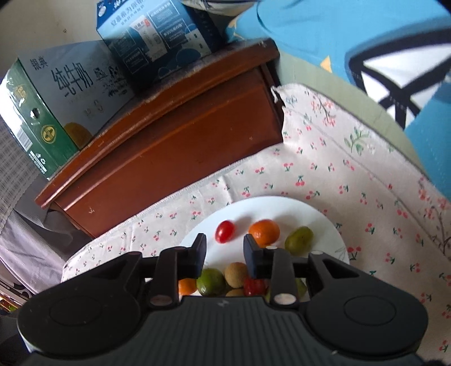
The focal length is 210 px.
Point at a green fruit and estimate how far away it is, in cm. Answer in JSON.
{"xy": [298, 239], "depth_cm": 18.3}
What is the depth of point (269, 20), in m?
0.185
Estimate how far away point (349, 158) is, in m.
0.183
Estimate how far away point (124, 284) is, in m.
0.061
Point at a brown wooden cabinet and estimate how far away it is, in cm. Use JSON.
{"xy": [175, 157], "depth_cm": 31.5}
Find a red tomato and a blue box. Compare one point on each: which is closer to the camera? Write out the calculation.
Red tomato: pixel (224, 231), depth ≈ 23.8 cm
Blue box: pixel (158, 37), depth ≈ 35.9 cm
Compare the depths: 23.8 < 35.9
Closer to the camera: red tomato
